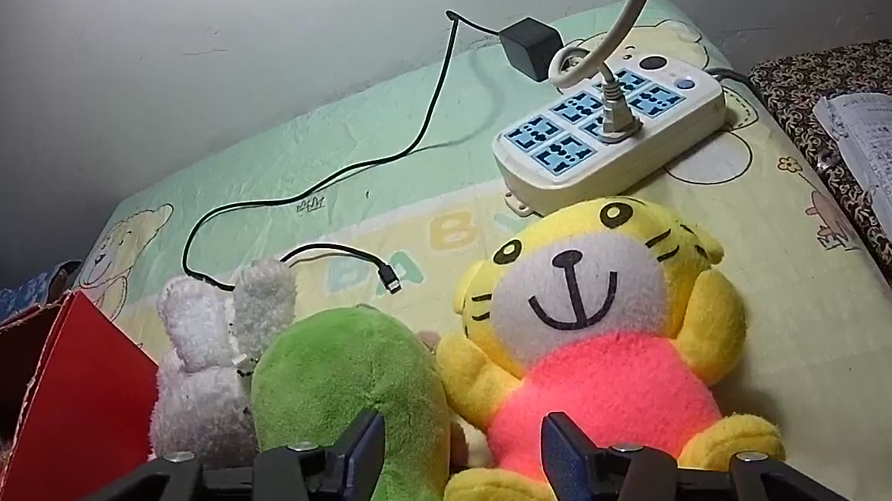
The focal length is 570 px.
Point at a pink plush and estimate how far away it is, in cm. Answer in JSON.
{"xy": [622, 384], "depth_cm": 20.6}
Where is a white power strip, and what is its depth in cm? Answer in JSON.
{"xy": [554, 161], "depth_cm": 36.6}
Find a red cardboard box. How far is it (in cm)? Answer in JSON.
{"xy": [55, 378], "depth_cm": 25.7}
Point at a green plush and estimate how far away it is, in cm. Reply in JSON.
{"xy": [339, 364], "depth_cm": 20.0}
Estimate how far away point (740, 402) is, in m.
0.25
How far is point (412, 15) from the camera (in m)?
0.58
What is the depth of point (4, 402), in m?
0.36
